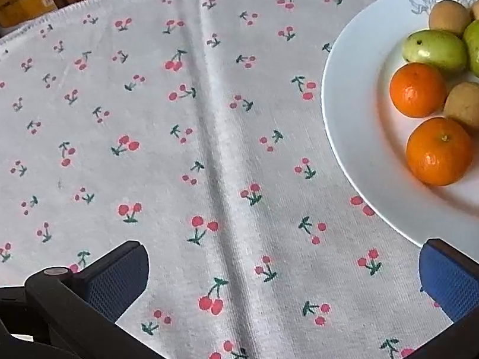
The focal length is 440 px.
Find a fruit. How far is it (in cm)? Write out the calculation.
Location: (418, 85)
Endpoints: (389, 90), (446, 90)
Apparent size = 446 - 389 = 57 px
Physical size ≈ 3.0 cm
Distance from the camera = focal length · physical size / apparent size = 440 · 3.0 / 57 = 23.2 cm
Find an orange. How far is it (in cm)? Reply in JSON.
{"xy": [437, 147], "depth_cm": 19.6}
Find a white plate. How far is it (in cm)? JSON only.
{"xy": [368, 133], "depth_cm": 22.5}
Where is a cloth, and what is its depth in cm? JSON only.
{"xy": [154, 112], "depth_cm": 26.4}
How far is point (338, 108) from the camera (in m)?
0.231
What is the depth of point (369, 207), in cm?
21.3
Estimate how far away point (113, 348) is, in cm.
6.6
